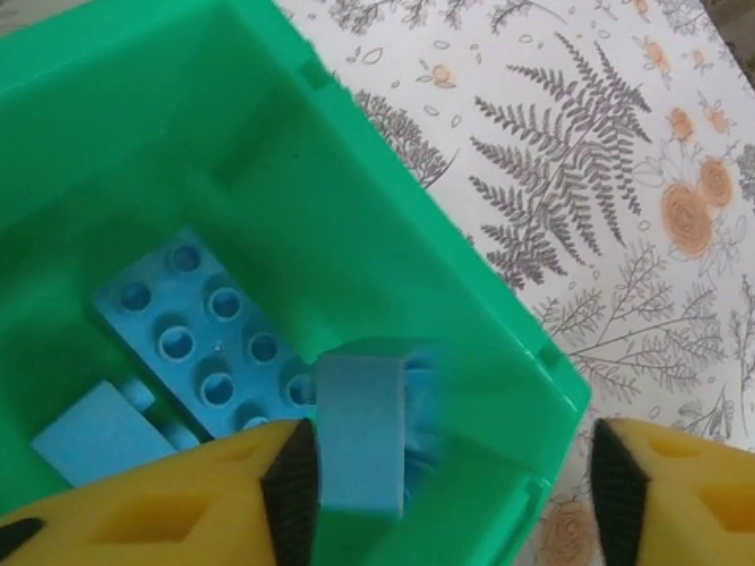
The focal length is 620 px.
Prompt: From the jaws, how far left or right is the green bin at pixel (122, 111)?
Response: I'd say 0.078 m left.

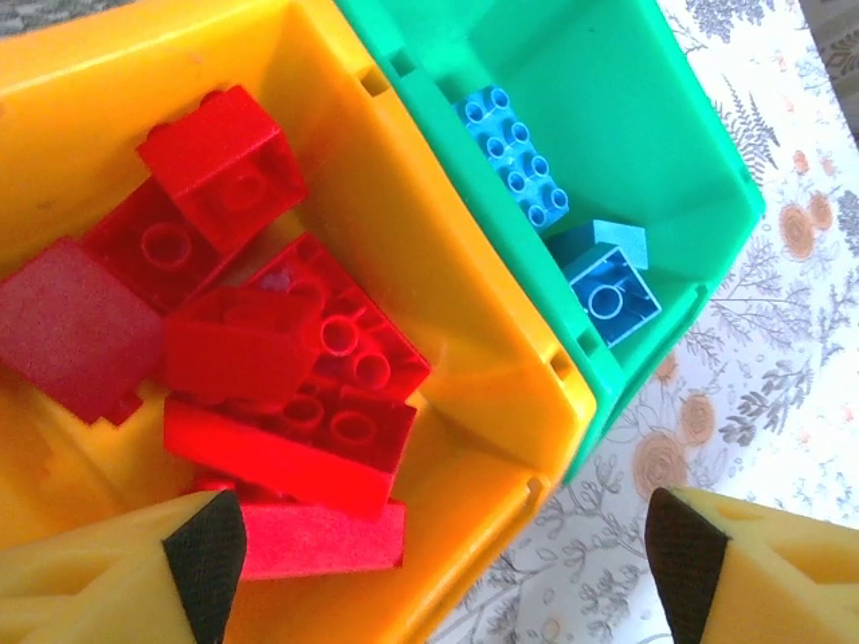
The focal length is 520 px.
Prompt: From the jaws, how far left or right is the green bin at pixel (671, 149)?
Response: I'd say 0.089 m right.

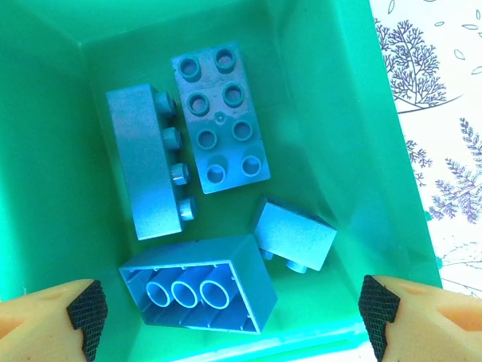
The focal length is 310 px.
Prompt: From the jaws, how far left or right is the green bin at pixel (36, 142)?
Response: I'd say 0.069 m left.

